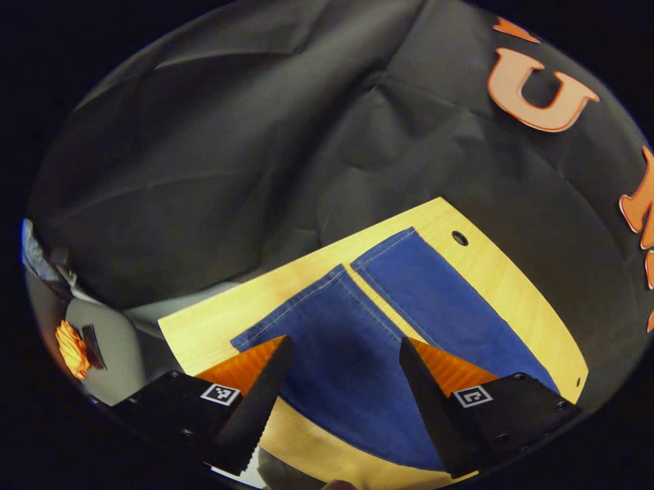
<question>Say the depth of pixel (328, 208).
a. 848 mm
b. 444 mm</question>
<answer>a</answer>
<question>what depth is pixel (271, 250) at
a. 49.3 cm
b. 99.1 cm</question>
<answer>b</answer>
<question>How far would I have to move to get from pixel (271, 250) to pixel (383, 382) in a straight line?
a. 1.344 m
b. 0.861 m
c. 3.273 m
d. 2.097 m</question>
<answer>b</answer>
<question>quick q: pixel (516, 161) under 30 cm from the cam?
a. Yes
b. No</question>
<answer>b</answer>
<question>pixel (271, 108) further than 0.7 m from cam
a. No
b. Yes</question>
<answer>a</answer>
